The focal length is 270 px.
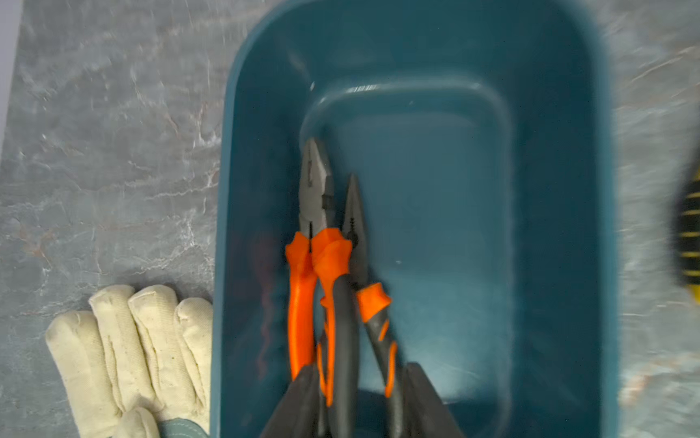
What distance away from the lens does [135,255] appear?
221mm

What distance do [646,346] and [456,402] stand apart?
0.109 m

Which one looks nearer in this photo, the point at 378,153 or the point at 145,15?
the point at 378,153

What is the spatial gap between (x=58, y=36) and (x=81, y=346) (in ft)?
0.829

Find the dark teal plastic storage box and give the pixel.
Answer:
[550,195]

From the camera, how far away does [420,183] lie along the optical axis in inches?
6.85

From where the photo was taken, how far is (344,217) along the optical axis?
0.177 m

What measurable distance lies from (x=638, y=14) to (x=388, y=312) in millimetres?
224

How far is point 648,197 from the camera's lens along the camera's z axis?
0.153 metres

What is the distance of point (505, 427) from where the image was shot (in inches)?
5.95

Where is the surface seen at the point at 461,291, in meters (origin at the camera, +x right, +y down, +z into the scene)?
(0.068, 0.041, 0.165)

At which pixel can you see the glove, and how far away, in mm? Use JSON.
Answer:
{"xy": [129, 343], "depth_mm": 196}

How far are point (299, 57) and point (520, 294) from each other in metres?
0.180

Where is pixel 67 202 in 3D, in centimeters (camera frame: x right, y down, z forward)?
(-24.1, -1.3, 23.8)

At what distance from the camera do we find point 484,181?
16.6cm

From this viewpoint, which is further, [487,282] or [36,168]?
[36,168]

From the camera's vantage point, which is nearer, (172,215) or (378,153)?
(378,153)

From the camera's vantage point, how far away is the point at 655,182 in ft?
0.503

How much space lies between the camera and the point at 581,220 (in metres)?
0.112
